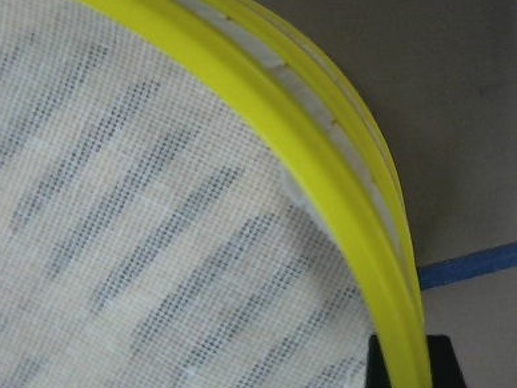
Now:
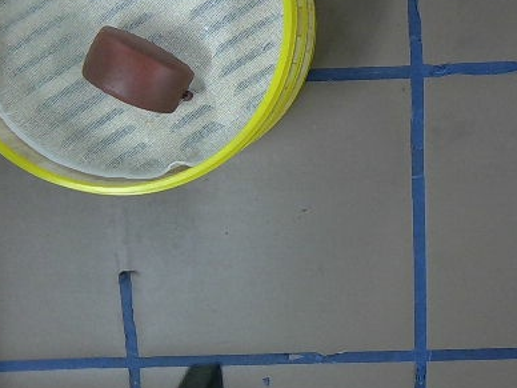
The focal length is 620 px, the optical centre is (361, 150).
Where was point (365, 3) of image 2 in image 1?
[487, 126]
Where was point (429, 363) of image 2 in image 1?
out of view
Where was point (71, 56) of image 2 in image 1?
out of view
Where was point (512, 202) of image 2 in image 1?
out of view
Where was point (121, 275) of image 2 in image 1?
out of view
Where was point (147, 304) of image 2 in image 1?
out of view
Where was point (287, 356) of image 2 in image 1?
out of view
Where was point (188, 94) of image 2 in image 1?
out of view
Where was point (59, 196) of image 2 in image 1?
out of view
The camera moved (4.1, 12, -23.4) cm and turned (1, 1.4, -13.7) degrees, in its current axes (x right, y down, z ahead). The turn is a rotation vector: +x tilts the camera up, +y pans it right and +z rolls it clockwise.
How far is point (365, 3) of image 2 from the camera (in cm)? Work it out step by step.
Match in image 1: (487, 126)
Lens distortion: small
Corrected for the turn = (487, 126) rotated by (-1, -1.4, 13.7) degrees = (472, 165)
Parallax in y = 165 − 3 = 162 px
Pixels from centre = 165 − 150 = 15 px
Depth = (focal length × move down − pixels from centre × move ahead) / parallax = (620 × 12 − 15 × (-23.4)) / 162 = (7440 − (-351)) / 162 = 7791 / 162 = 48.1 cm
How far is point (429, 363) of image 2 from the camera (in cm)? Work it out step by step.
Match in image 1: out of view, so can't triangulate
Depth by eye ≈ 52.5 cm
